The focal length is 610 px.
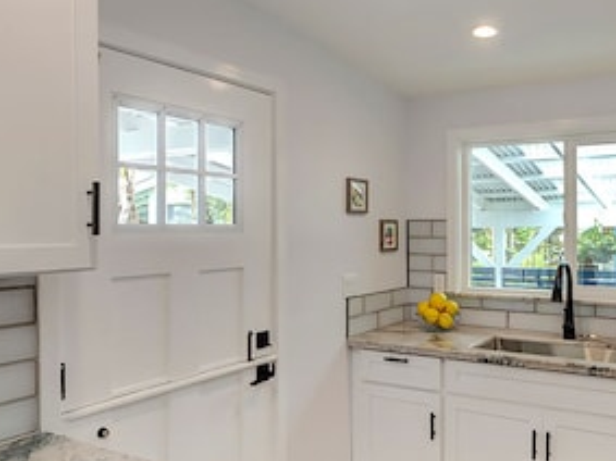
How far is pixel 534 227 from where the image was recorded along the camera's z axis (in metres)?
3.18

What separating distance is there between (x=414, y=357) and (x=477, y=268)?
2.67 feet

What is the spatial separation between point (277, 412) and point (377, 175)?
1350 millimetres

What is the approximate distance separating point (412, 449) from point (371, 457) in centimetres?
24

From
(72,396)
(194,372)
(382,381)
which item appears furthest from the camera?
(382,381)

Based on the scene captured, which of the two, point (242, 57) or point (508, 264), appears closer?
point (242, 57)

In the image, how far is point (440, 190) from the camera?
3.41 meters

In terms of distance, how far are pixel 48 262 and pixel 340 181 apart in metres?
1.69

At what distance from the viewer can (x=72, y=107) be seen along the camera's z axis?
148cm

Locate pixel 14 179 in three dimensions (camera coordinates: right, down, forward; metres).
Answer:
(-0.61, -0.11, 1.38)

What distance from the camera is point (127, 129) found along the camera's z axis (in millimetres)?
2004

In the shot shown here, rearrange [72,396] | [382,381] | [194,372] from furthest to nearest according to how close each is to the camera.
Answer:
[382,381] > [194,372] > [72,396]

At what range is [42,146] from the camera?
1426 mm

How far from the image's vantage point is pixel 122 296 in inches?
78.2

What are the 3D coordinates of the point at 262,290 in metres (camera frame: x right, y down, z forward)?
(-0.17, 0.24, 2.49)

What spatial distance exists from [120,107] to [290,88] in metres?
0.84

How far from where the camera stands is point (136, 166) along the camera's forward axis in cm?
203

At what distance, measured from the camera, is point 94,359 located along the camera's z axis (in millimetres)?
1897

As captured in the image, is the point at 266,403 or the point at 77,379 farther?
the point at 266,403

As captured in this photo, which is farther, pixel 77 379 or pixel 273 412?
pixel 273 412

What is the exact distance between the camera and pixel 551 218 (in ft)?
10.2

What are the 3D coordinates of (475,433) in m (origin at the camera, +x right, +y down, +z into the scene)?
(0.77, 0.92, 2.66)

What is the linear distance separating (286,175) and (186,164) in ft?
1.62
